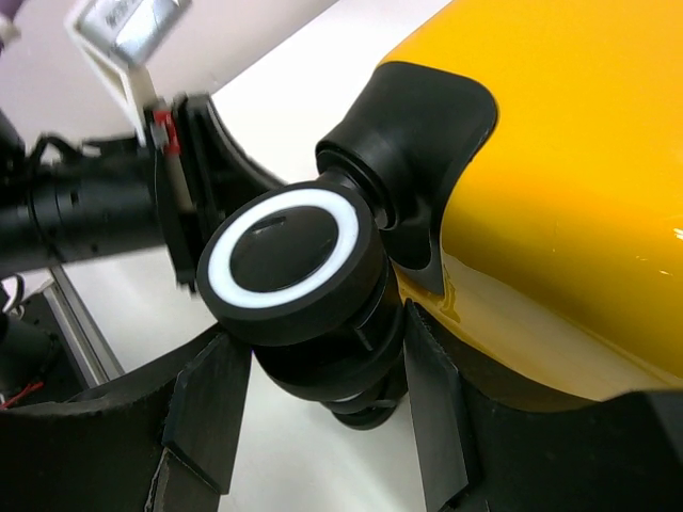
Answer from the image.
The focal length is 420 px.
depth check: the spot at (393, 211) vs the shell located at (576, 160), which is farther the spot at (393, 211)
depth check: the spot at (437, 104) vs the black caster wheel located at (287, 256), which is farther the spot at (437, 104)
depth check: the spot at (197, 210) vs the spot at (339, 270), which is farther the spot at (197, 210)
depth check: the spot at (126, 429) vs the spot at (616, 234), which is farther the spot at (616, 234)
From the camera, how far is the spot at (170, 202)? 0.206 metres
Find the distance between the shell located at (576, 160) and the black caster wheel located at (287, 256). 0.085 metres
